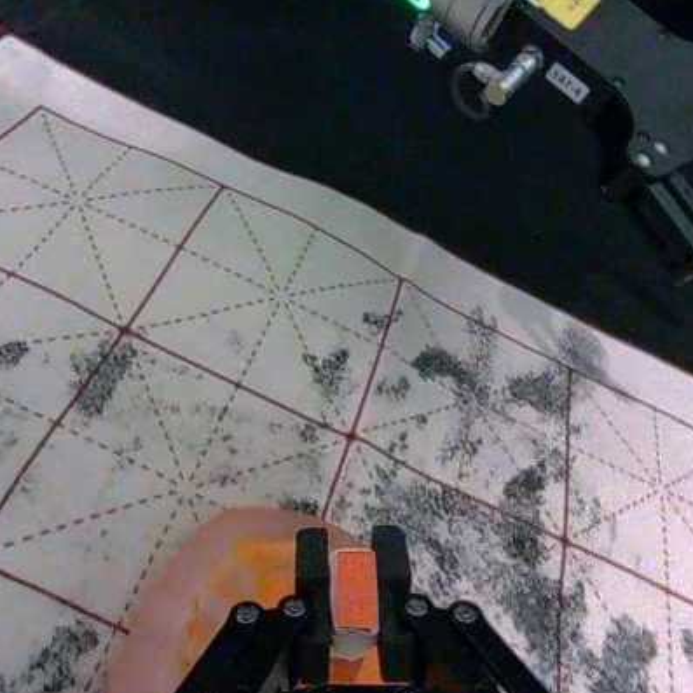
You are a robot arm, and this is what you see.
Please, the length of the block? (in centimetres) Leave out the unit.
2.4
